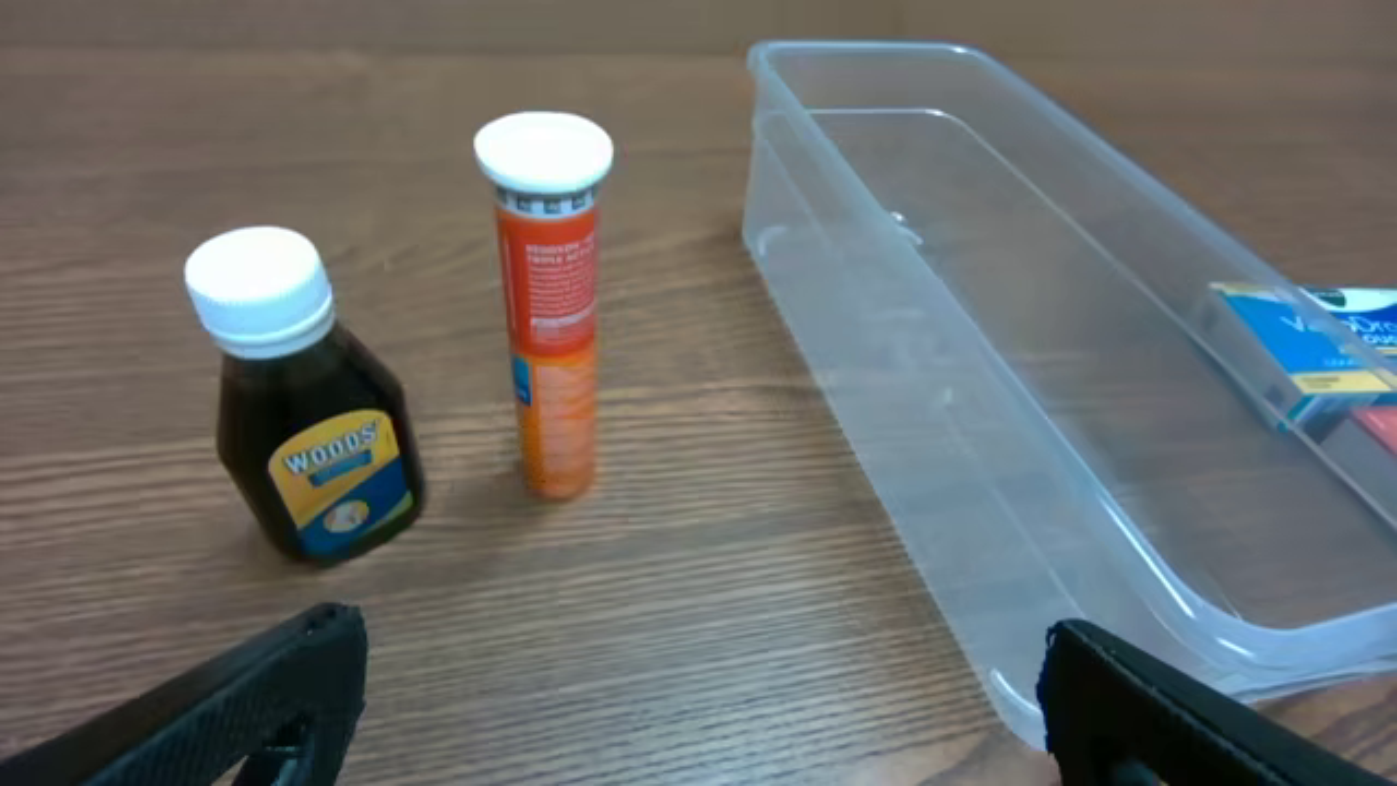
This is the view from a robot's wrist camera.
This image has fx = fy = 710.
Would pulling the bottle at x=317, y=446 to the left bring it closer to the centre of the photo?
no

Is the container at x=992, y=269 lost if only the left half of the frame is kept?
yes

